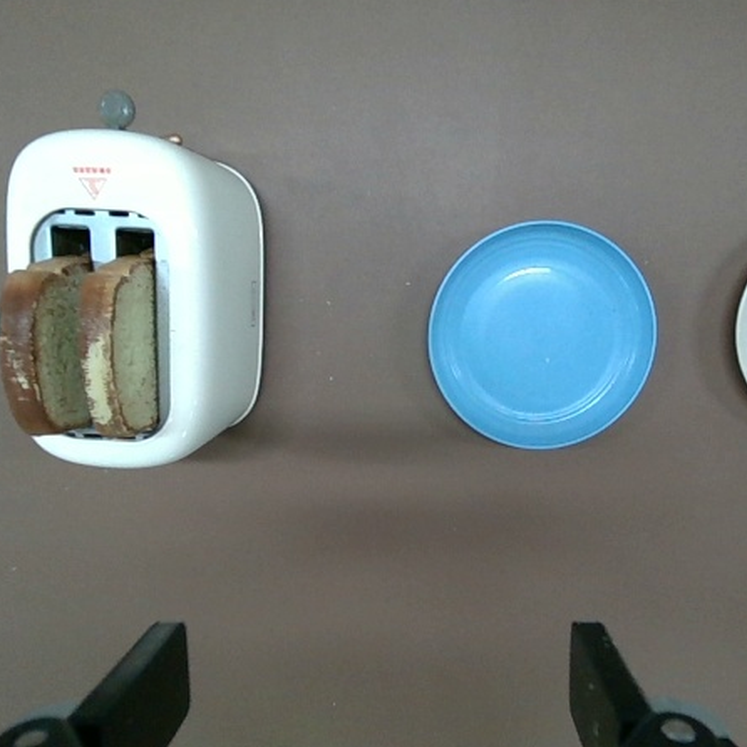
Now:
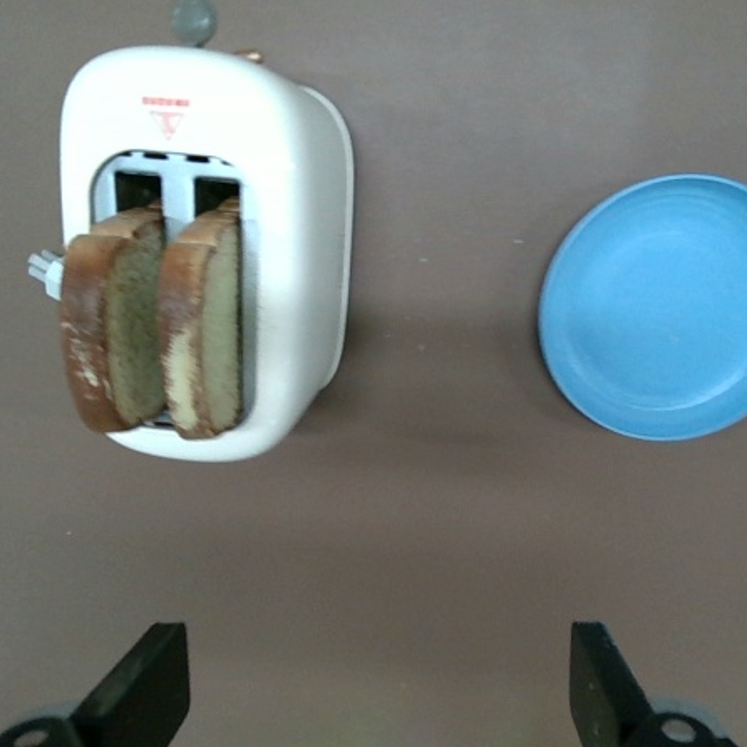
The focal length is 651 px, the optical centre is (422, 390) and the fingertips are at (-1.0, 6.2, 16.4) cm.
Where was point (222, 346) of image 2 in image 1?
[138, 361]
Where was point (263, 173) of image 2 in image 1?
[171, 223]
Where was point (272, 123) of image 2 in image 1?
[177, 183]
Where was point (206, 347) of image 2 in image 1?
[120, 355]
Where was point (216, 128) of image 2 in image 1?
[133, 189]
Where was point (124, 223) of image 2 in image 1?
[56, 263]
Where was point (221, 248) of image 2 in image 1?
[135, 280]
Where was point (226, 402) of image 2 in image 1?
[143, 409]
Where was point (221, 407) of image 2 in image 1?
[138, 411]
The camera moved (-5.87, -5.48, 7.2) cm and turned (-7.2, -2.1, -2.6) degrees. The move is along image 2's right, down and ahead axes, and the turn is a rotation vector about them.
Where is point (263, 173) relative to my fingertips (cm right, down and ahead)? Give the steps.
In image 1: (171, 223)
Lens distortion: small
With the camera's turn undone = (171, 223) rotated by (7.2, 2.1, 2.6) degrees = (198, 124)
Disparity in x = 198 − 263 = -65 px
Pixels from centre = 198 − 422 = -224 px
Depth = (focal length × move right − pixels from centre × move ahead) ÷ disparity = (651 × (-5.87) − (-224) × 7.2) ÷ (-65) = (-3821.37 − (-1612.8)) ÷ (-65) = -2208.57 ÷ (-65) = 34.0 cm
Right of the camera = (x − centre x) × depth ÷ focal length = (263 − 422) × 34.0 ÷ 651 = -8.3 cm
Down from the camera = (y − centre y) × depth ÷ focal length = (173 − 390) × 34.0 ÷ 651 = -11.3 cm
Offset = (right, down, depth) − fingertips = (-8.3, -11.3, 34.0) − (-1.0, 6.2, 16.4) = (-7.3, -17.5, 17.6) cm
Would the fingertips close on that exact spot? no
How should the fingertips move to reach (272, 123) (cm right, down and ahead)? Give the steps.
In image 1: (177, 183)
Lens distortion: small
With the camera's turn undone = (177, 183) rotated by (7.2, 2.1, 2.6) degrees = (204, 81)
Disparity in x = 204 − 272 = -68 px
Pixels from centre = 204 − 422 = -218 px
Depth = (focal length × move right − pixels from centre × move ahead) ÷ disparity = (651 × (-5.87) − (-218) × 7.2) ÷ (-68) = (-3821.37 − (-1569.6)) ÷ (-68) = -2251.77 ÷ (-68) = 33.1 cm
Right of the camera = (x − centre x) × depth ÷ focal length = (272 − 422) × 33.1 ÷ 651 = -7.6 cm
Down from the camera = (y − centre y) × depth ÷ focal length = (123 − 390) × 33.1 ÷ 651 = -13.6 cm
Offset = (right, down, depth) − fingertips = (-7.6, -13.6, 33.1) − (-1.0, 6.2, 16.4) = (-6.6, -19.8, 16.7) cm
Would the fingertips close on that exact spot? no
